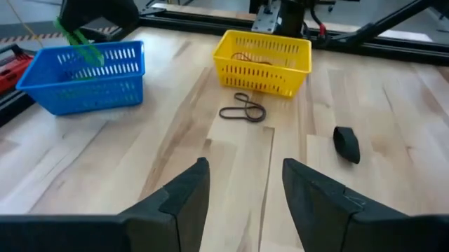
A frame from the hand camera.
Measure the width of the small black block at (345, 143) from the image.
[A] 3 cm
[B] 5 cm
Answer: [A] 3 cm
